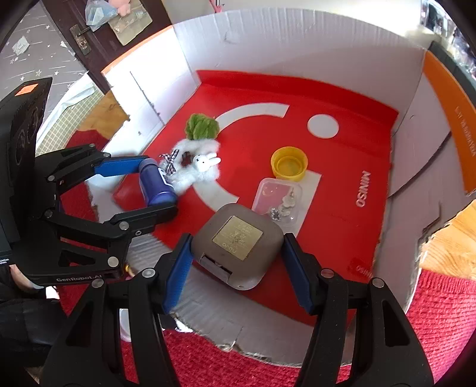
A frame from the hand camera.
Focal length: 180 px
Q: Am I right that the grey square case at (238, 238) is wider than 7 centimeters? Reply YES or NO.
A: NO.
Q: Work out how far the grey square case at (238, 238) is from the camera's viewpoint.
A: 10.5 centimeters.
